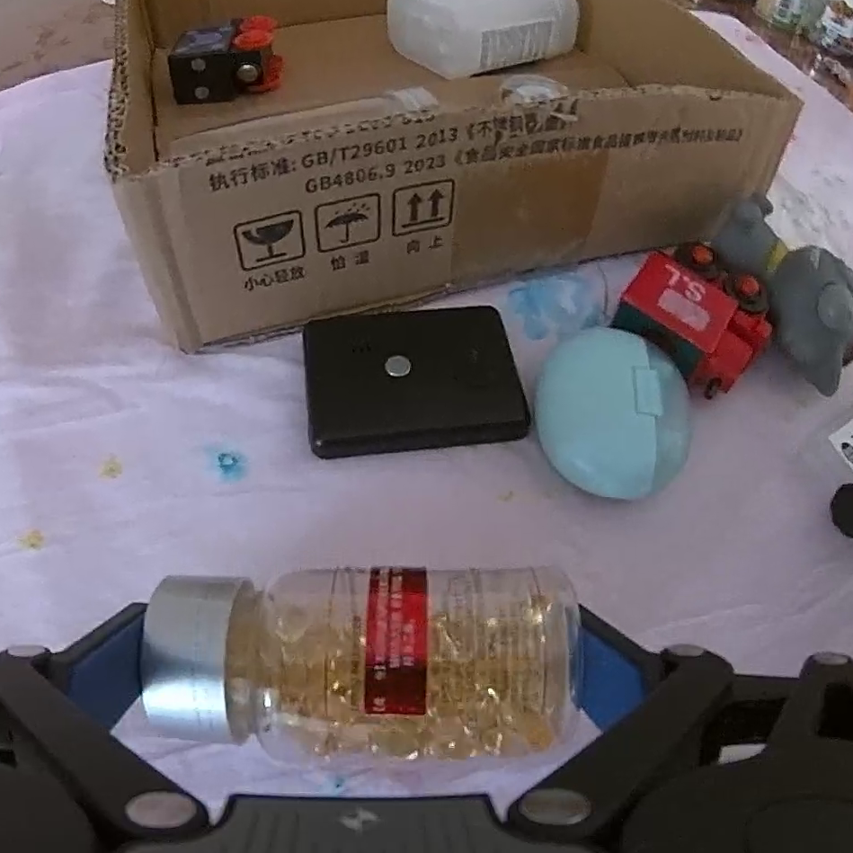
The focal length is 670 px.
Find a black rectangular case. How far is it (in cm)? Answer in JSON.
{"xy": [412, 381], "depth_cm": 20.6}
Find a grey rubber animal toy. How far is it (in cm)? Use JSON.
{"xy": [806, 291], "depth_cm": 19.6}
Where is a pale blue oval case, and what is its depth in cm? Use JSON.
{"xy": [614, 411], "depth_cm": 18.5}
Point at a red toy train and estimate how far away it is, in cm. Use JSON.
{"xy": [694, 318], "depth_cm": 19.7}
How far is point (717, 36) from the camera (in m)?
0.221
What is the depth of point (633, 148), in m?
0.194
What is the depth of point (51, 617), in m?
0.174
